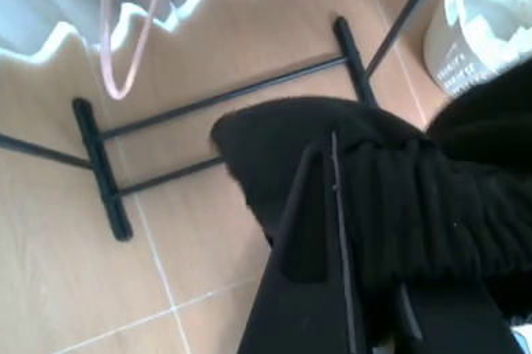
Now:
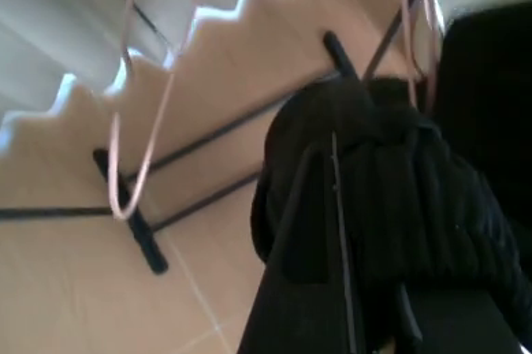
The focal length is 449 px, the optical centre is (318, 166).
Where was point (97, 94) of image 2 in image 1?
[89, 46]
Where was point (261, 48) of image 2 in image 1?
[268, 23]
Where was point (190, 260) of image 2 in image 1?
[157, 231]
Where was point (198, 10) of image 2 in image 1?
out of view
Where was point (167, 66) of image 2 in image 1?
[168, 27]
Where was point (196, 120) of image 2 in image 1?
[187, 86]
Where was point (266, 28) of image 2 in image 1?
[276, 3]
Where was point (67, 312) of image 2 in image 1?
[15, 266]
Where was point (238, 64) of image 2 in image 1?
[241, 36]
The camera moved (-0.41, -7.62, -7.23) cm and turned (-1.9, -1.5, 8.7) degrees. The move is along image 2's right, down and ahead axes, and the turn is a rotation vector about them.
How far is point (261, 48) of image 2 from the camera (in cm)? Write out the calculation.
In image 1: (268, 23)
Lens distortion: small
Corrected for the turn = (268, 23) rotated by (1.9, 1.5, -8.7) degrees = (257, 15)
Shift in y = 15 - 48 = -33 px
Pixels from centre = 15 - 166 = -151 px
Depth = (focal length * move down - pixels from centre * move ahead) / shift = (449 * (-7.62) - (-151) * (-7.23)) / (-33) = (-3421.38 - 1091.73) / (-33) = -4513.11 / (-33) = 136.8 cm
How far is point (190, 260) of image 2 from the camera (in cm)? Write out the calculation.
In image 1: (157, 231)
Lens distortion: small
Corrected for the turn = (157, 231) rotated by (1.9, 1.5, -8.7) degrees = (181, 238)
Shift in y = 238 - 260 = -22 px
Pixels from centre = 238 - 166 = 72 px
Depth = (focal length * move down - pixels from centre * move ahead) / shift = (449 * (-7.62) - 72 * (-7.23)) / (-22) = (-3421.38 - (-520.56)) / (-22) = -2900.82 / (-22) = 131.9 cm
